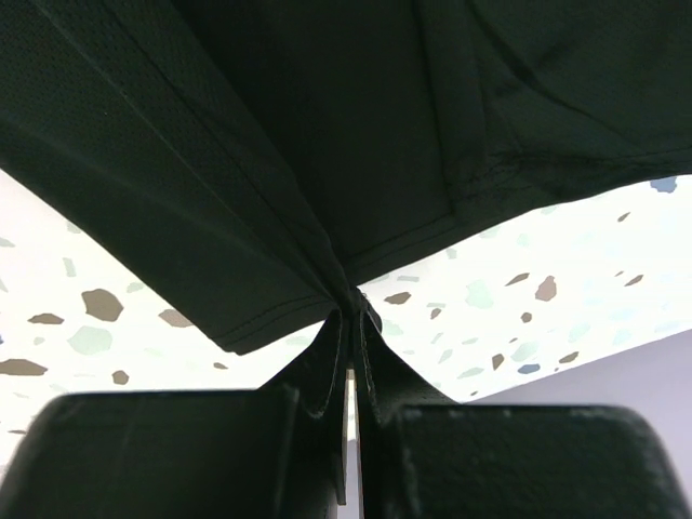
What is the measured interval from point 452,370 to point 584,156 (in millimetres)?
152

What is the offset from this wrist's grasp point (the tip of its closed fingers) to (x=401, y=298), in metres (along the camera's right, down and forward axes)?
(0.024, -0.002, 0.060)

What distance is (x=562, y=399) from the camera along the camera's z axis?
1.038ft

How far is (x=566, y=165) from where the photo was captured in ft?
0.534

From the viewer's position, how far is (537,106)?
14.7 centimetres

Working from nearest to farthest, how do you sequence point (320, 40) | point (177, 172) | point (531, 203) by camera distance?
1. point (320, 40)
2. point (177, 172)
3. point (531, 203)

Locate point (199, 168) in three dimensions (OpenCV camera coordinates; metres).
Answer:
(-0.052, -0.033, 0.142)

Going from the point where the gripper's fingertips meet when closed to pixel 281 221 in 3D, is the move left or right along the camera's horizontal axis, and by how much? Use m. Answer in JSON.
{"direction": "left", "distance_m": 0.025}

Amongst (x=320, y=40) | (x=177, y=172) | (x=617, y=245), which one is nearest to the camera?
(x=320, y=40)

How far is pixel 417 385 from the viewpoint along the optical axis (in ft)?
0.276

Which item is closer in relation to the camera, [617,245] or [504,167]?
[504,167]

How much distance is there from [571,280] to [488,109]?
0.384 feet

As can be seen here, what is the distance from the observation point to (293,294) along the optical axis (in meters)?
0.186

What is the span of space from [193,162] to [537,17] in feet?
0.380

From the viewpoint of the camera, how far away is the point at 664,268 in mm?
223

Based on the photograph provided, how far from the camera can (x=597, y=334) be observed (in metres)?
0.260

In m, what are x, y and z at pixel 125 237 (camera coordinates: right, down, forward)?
(-0.087, -0.011, 0.161)

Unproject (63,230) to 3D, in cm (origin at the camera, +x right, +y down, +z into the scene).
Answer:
(-10.7, -1.3, 15.4)

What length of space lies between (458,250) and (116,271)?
14.6 cm

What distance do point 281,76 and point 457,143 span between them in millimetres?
64

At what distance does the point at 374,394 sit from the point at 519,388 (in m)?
0.254

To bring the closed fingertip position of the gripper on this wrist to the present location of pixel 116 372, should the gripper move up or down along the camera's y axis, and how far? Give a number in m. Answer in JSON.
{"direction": "down", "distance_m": 0.037}

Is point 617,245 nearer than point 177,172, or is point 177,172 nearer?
point 177,172

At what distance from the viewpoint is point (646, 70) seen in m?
0.141

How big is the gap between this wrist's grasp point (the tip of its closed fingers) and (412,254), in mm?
50

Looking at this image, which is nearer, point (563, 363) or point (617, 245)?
point (617, 245)

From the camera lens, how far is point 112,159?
0.141 m
